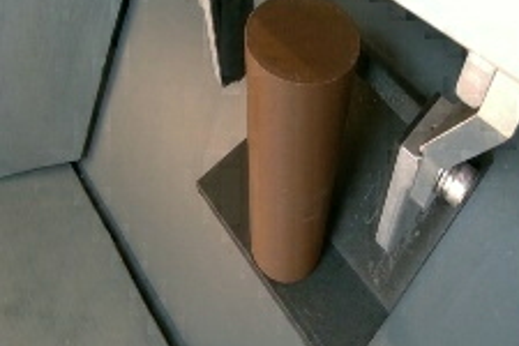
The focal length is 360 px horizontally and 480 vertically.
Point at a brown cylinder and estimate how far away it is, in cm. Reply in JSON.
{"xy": [303, 49], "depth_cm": 12.0}
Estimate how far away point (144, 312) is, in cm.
30.1
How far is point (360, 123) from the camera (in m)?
0.193
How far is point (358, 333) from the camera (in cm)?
18.8
